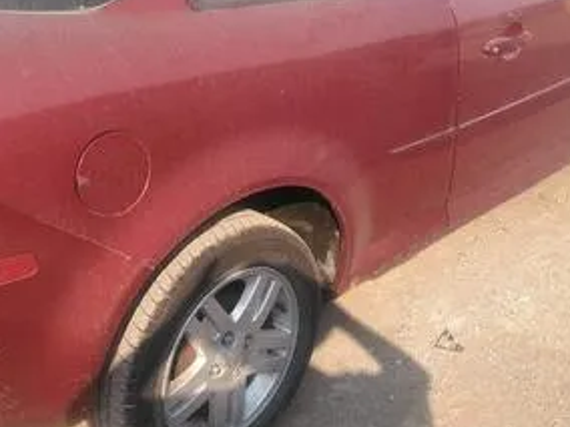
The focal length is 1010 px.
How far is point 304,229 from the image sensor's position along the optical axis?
2.71m

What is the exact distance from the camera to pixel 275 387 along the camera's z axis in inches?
105

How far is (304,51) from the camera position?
7.71ft

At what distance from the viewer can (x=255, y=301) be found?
252cm

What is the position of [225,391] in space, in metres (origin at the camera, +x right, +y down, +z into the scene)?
(-0.15, 0.44, 2.53)

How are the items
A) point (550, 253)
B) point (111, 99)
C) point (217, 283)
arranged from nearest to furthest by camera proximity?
1. point (111, 99)
2. point (217, 283)
3. point (550, 253)

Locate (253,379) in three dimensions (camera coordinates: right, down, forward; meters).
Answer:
(-0.08, 0.43, 2.62)

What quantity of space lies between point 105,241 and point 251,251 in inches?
17.9

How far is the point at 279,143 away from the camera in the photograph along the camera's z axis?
232 centimetres

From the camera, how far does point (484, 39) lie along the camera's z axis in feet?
9.38

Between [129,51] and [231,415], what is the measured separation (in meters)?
1.02

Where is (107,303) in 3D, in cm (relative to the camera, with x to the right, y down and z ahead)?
(-36, 18, 207)

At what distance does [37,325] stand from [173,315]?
1.13ft

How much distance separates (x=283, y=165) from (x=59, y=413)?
0.74 m

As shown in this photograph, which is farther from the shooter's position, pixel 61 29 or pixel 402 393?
pixel 402 393

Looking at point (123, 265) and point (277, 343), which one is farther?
point (277, 343)

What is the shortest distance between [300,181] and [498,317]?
1.16 meters

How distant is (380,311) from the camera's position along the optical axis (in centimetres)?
328

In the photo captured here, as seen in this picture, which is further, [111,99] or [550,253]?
[550,253]

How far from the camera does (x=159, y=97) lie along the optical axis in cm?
203

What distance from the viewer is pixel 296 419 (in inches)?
109

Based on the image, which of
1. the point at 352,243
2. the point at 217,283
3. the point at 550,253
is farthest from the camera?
the point at 550,253

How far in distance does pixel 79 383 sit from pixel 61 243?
14.4 inches
